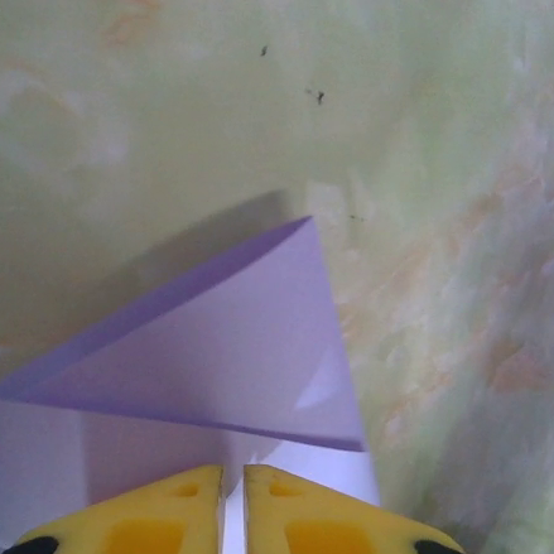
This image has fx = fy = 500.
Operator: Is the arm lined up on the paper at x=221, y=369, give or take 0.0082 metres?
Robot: No.
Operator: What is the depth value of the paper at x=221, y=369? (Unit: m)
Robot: 0.090
